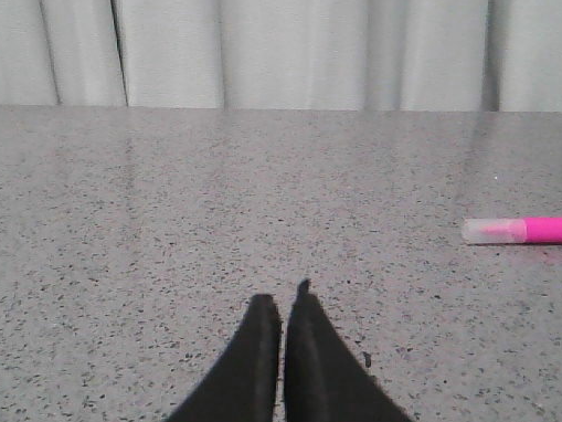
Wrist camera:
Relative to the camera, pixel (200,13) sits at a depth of 0.558 metres.
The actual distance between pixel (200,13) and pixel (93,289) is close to 0.366 metres.
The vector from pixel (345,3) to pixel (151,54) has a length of 0.208 metres.
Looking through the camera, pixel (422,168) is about 0.452 metres away.
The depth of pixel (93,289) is 0.287 metres.
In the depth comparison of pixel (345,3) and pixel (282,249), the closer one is pixel (282,249).
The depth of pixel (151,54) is 0.568 metres.
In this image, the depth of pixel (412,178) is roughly 0.432 metres.
